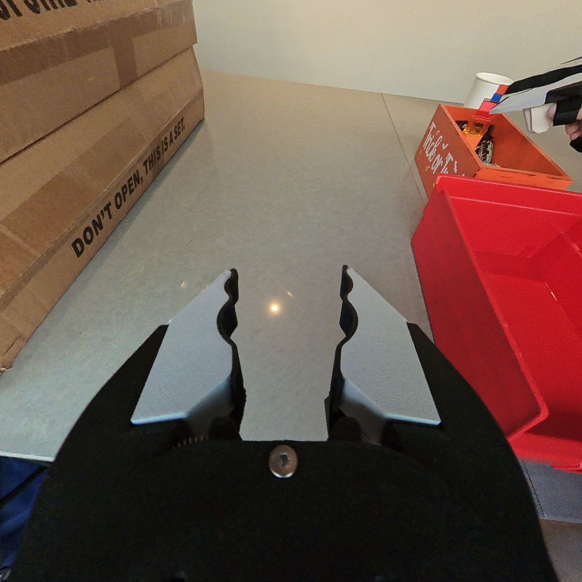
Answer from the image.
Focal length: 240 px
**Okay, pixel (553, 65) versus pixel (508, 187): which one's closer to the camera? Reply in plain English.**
For pixel (553, 65) versus pixel (508, 187), closer to the camera is pixel (508, 187).

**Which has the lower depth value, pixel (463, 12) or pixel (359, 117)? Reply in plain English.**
Of pixel (463, 12) and pixel (359, 117), the lower depth value goes to pixel (359, 117).

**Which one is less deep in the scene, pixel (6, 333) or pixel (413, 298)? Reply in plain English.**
Comparing pixel (6, 333) with pixel (413, 298), the nearer to the camera is pixel (6, 333).

